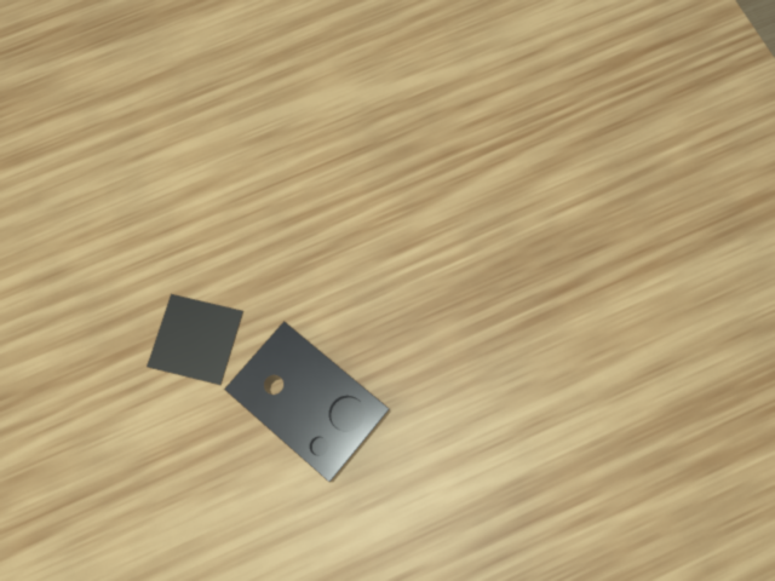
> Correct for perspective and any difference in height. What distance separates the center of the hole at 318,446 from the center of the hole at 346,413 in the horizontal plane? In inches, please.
1 inch
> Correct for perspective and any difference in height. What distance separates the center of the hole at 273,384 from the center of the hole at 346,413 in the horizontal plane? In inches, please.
2 inches
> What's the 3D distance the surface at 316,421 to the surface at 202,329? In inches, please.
4 inches
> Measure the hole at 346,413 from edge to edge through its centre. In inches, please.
1 inch
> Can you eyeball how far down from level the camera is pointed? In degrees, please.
75 degrees
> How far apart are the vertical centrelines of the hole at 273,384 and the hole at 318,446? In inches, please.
2 inches
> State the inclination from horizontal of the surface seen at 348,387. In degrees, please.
0 degrees
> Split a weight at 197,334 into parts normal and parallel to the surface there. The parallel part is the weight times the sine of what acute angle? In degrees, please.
0 degrees
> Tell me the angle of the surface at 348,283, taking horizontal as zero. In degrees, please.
0 degrees
